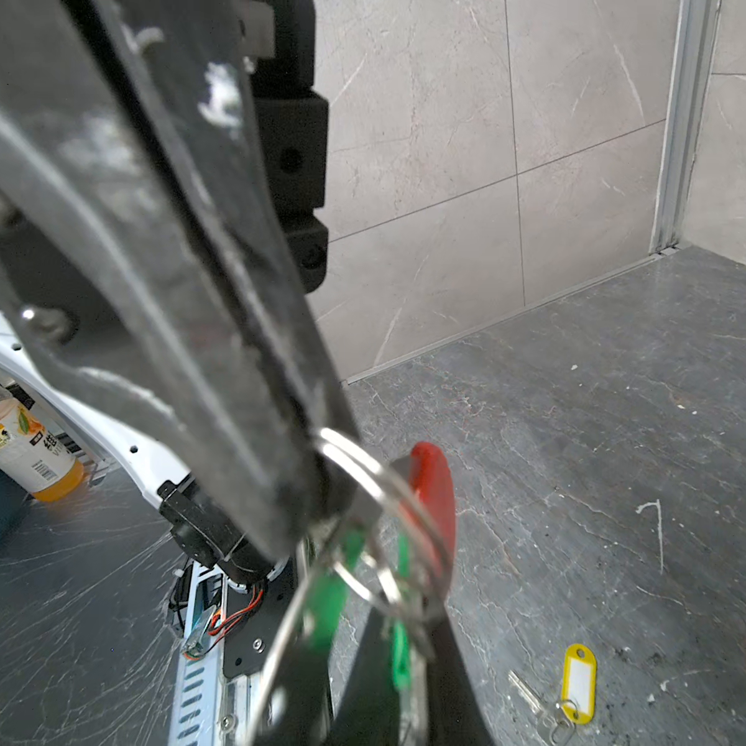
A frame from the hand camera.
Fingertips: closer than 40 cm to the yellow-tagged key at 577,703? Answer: Yes
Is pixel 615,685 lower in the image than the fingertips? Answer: Yes
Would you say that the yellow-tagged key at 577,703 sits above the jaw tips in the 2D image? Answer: No
